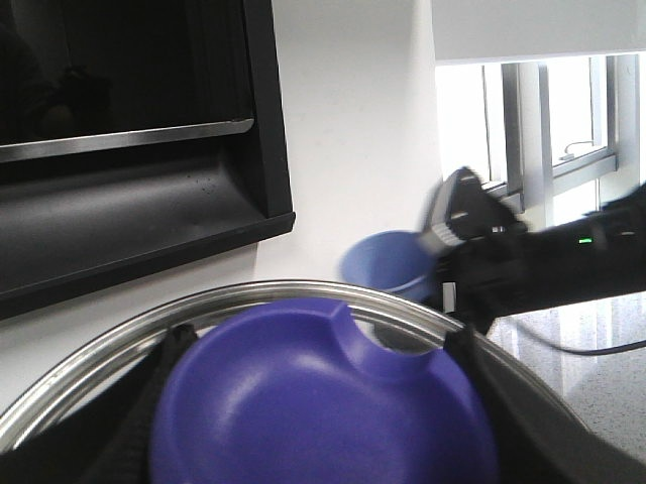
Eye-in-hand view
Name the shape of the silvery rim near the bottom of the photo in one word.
Curved
Is the surface at 396,154 at a shallower depth than the point at 324,402? Return a boolean.
false
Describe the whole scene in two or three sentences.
A large, rounded purple-blue object fills the bottom of the view, with a curved silvery rim around it. Behind it, a blurry black robot arm is near a blue cup-like object on a speckled surface. A black shelf-like unit stands on the left against a pale wall, and bright windows are on the right.
The surface at 212,187 or the surface at 107,220, which one's closer?
That would be the surface at 107,220.
Could you figure out which of the surface at 257,317 and the surface at 546,174 is farther away?
The surface at 546,174, it's more distant.
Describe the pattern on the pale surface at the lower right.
Fine grey speckles
From the camera, how far is the surface at 616,392? Roughly is fine.
The surface at 616,392 sits about 69 cm away.
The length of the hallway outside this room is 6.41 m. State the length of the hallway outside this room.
The hallway outside this room is 6.41 m long.
